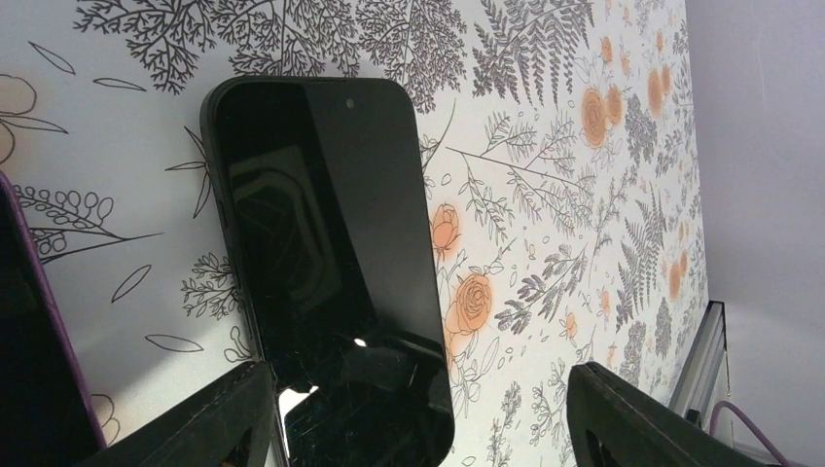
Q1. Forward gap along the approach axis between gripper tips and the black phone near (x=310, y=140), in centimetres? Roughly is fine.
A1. 5 centimetres along the approach axis.

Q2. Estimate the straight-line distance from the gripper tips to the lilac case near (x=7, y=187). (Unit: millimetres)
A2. About 90 millimetres from the lilac case near (x=7, y=187).

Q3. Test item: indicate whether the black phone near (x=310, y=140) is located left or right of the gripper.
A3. I'd say left.

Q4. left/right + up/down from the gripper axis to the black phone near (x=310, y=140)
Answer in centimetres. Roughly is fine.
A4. Move 3 centimetres to the left and 4 centimetres up.

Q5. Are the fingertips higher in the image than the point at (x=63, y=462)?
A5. Yes.

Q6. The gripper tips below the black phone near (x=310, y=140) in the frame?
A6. Yes.

